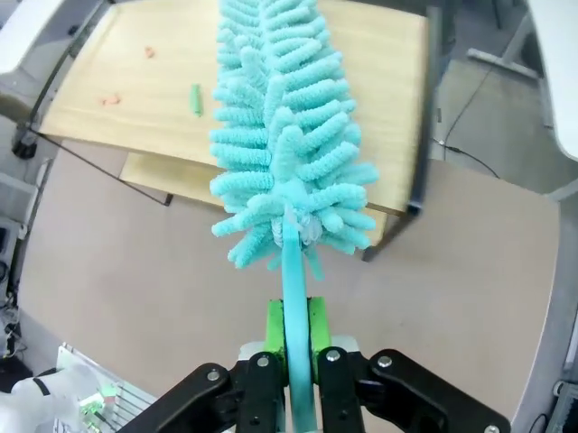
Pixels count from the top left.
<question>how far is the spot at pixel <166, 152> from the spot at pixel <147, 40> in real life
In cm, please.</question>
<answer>Roughly 15.9 cm</answer>
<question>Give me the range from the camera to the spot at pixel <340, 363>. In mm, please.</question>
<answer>Roughly 99 mm</answer>
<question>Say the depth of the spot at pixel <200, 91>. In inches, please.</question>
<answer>Roughly 10.8 in</answer>
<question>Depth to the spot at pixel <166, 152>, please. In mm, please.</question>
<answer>Roughly 273 mm</answer>
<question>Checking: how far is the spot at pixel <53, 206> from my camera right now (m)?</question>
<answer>Roughly 0.807 m</answer>
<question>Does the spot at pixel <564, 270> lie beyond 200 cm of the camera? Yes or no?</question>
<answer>No</answer>
